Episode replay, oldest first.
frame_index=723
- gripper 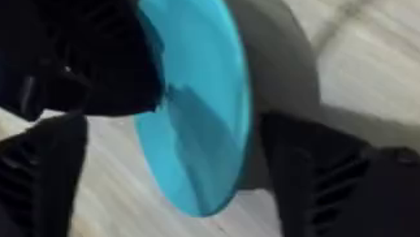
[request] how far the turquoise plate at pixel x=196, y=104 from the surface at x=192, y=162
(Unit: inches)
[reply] 1.1
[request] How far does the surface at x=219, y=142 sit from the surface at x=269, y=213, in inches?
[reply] 2.3
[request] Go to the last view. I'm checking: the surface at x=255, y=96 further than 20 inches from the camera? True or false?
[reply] false
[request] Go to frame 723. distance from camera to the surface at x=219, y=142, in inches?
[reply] 8.0
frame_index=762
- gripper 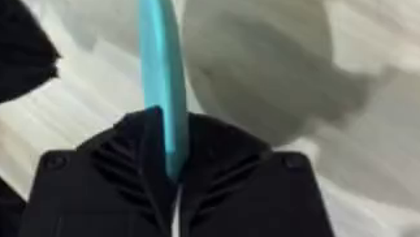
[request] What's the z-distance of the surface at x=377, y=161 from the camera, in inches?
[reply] 9.9
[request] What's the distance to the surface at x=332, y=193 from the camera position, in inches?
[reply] 10.8
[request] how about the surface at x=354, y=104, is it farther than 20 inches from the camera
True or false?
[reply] false
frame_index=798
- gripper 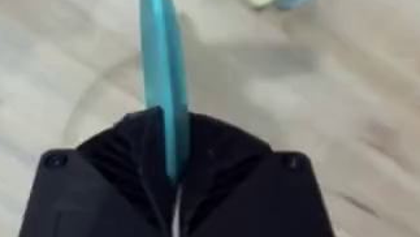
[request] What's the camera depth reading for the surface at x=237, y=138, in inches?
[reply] 6.5
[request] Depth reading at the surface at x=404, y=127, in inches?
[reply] 20.7
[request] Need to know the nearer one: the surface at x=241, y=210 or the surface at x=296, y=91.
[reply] surface at x=241, y=210
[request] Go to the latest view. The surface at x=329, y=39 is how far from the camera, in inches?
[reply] 19.5
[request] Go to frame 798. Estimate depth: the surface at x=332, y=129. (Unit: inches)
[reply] 20.1
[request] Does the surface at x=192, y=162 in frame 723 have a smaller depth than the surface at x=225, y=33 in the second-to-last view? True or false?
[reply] true
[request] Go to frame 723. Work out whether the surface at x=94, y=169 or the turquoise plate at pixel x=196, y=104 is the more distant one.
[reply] surface at x=94, y=169
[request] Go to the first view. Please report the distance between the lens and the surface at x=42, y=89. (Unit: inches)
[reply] 7.6
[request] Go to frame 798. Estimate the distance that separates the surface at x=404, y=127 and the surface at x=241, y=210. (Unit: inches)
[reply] 17.3
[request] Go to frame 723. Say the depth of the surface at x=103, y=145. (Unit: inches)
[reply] 12.4
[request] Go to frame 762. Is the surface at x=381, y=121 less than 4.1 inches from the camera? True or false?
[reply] false
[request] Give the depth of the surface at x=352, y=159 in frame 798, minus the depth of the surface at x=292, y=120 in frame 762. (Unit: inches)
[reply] 10.0
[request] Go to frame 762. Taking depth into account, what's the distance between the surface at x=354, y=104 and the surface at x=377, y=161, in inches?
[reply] 1.2
